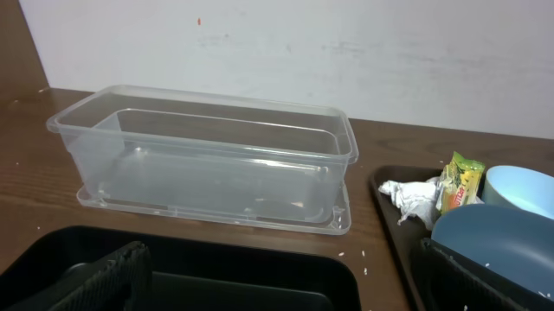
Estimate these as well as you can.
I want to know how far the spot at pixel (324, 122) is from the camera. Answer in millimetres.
Depth: 373mm.
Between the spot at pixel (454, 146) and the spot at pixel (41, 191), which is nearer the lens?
The nearer one is the spot at pixel (41, 191).
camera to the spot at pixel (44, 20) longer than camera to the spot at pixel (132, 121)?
yes
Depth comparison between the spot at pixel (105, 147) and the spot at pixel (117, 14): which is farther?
The spot at pixel (117, 14) is deeper.
